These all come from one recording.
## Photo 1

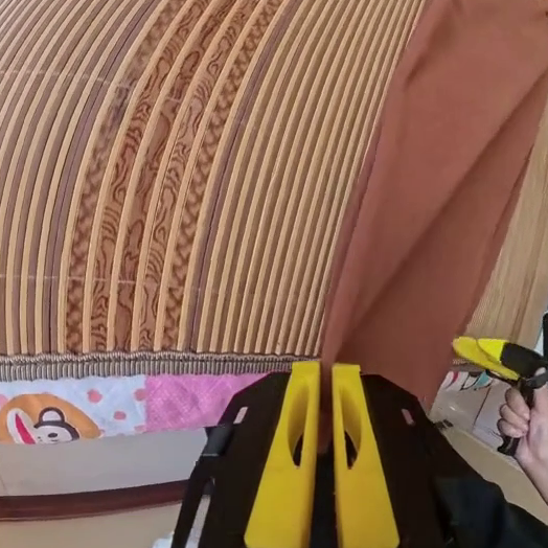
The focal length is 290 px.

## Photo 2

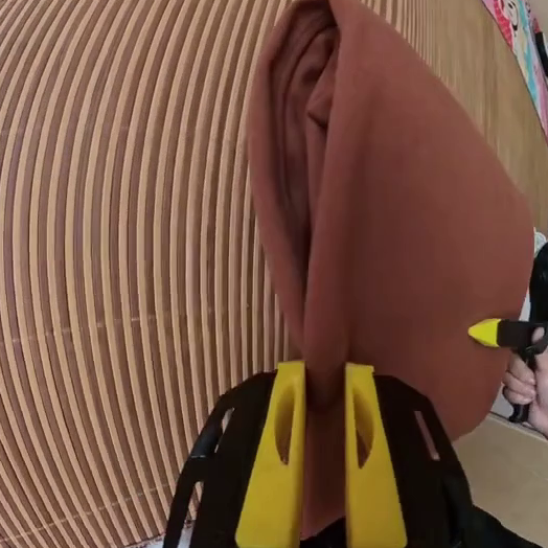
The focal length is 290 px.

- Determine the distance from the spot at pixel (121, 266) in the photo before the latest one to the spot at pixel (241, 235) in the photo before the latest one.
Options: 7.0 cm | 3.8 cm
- 7.0 cm
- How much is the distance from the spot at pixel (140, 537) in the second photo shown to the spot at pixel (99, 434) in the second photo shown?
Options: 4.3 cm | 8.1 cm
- 8.1 cm
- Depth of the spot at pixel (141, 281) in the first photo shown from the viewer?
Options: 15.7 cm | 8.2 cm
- 15.7 cm
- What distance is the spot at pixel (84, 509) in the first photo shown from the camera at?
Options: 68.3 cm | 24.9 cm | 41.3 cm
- 68.3 cm
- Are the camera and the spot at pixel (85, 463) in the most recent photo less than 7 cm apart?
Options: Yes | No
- No
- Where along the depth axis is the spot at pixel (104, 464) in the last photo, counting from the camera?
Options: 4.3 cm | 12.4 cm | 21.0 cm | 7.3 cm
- 12.4 cm
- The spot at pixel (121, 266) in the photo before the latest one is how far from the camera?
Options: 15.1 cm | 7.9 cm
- 15.1 cm
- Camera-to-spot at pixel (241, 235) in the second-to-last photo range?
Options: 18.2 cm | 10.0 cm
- 18.2 cm
